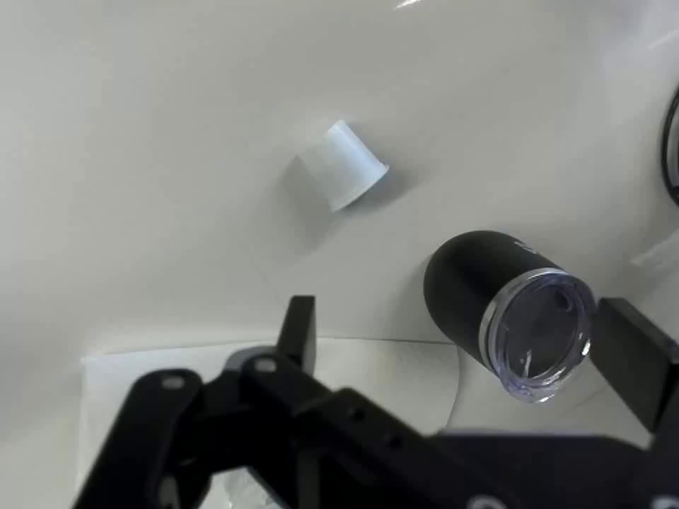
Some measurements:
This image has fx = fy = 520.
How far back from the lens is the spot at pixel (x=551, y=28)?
38.1 centimetres.
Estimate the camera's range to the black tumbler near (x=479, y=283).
34.6 centimetres.
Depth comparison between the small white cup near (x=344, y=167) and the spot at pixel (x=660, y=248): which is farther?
The spot at pixel (x=660, y=248).
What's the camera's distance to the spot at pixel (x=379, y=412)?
9.3 centimetres.
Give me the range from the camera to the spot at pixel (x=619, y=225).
45.3 centimetres.
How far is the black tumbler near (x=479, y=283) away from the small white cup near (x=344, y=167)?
11.9 centimetres.
